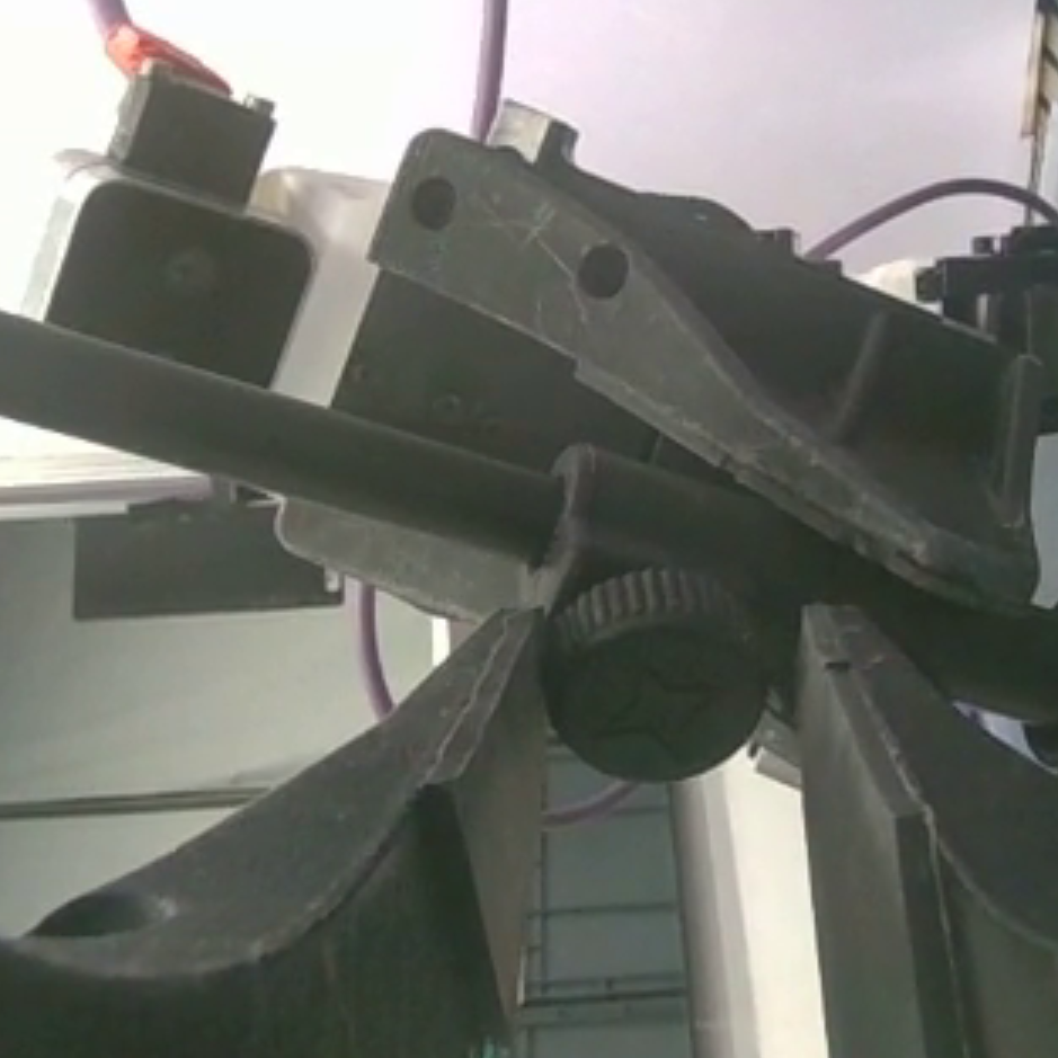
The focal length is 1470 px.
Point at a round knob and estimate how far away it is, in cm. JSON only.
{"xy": [657, 664], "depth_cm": 14.1}
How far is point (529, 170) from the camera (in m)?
0.216
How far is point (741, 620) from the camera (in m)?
0.143
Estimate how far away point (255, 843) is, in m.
0.083
